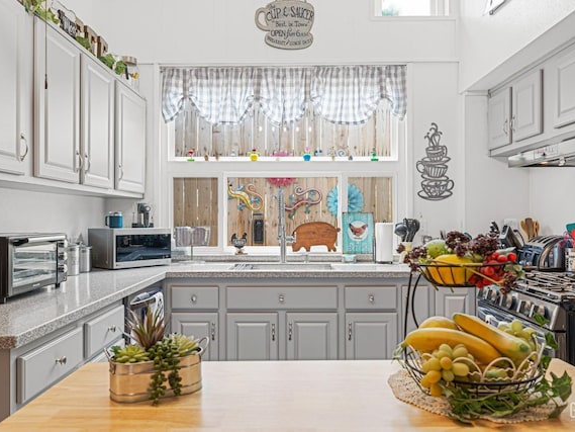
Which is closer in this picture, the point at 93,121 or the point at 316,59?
the point at 93,121

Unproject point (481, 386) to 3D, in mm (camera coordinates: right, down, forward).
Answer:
(393, 346, 1048)

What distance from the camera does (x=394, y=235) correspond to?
4.05 m

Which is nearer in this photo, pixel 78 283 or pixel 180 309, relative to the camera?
pixel 78 283

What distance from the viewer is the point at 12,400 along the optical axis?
162 cm

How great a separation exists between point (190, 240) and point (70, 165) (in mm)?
1431

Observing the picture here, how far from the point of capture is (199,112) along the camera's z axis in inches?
159

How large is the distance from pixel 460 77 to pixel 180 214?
8.00ft

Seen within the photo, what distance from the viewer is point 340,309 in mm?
3337

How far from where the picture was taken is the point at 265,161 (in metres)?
4.14

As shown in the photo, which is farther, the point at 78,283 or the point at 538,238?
the point at 538,238

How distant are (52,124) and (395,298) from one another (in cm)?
224

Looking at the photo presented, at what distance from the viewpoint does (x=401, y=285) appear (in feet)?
11.0

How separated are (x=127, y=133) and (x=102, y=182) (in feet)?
1.86

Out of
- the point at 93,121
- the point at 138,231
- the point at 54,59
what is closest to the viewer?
the point at 54,59

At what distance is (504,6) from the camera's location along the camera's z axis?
3.13 m

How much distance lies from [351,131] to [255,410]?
131 inches

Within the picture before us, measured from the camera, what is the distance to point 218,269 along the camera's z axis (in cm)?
343

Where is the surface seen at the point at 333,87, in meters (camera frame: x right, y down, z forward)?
(0.36, -1.00, 4.04)

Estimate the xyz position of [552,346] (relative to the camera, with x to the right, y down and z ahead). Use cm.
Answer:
(59, 29, 116)

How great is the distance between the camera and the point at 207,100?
4.05 meters

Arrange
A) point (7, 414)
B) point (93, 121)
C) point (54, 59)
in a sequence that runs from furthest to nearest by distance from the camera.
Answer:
point (93, 121) → point (54, 59) → point (7, 414)

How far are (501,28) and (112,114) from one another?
2.47 m
